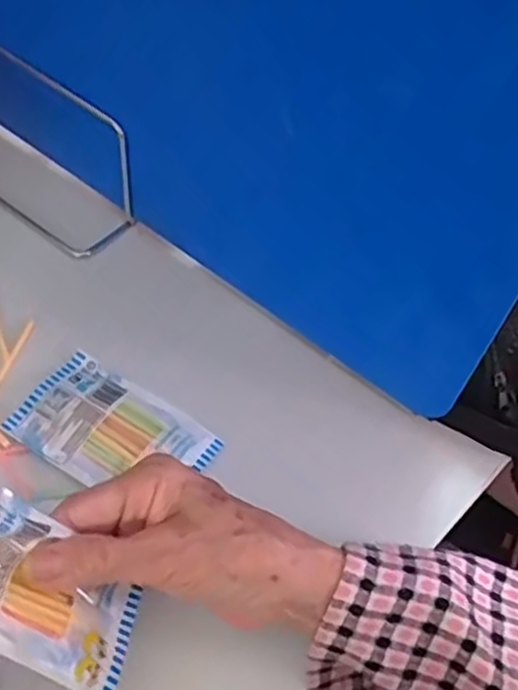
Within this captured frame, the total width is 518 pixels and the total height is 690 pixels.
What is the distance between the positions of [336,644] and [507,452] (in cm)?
15.6

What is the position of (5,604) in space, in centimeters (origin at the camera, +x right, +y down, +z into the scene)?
(-9.9, 10.1, 28.2)

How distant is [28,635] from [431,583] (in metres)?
0.17

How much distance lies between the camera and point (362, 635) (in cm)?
31.5

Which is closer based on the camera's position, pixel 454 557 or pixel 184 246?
pixel 454 557

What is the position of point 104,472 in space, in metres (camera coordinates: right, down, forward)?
(-0.081, 0.067, 0.386)

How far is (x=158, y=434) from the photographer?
0.40 metres

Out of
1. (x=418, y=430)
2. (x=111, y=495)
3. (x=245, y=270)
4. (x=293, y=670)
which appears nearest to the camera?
(x=111, y=495)

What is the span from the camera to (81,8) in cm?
42.4

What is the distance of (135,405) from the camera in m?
0.41

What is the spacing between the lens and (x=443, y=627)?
1.036ft

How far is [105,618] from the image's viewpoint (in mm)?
312

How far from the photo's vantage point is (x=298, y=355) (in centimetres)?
44.4

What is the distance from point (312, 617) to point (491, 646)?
83 mm

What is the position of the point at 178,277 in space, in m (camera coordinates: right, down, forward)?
(-0.050, -0.042, 0.460)

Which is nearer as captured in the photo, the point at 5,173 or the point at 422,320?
the point at 422,320

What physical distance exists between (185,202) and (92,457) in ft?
0.58

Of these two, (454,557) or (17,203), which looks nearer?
(454,557)

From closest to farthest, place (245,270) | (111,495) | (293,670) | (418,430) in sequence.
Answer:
(111,495)
(293,670)
(418,430)
(245,270)

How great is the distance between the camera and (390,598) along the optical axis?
312mm

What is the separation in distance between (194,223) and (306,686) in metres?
0.28

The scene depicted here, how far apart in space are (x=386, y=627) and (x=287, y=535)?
0.201ft

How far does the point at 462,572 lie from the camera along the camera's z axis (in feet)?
1.12
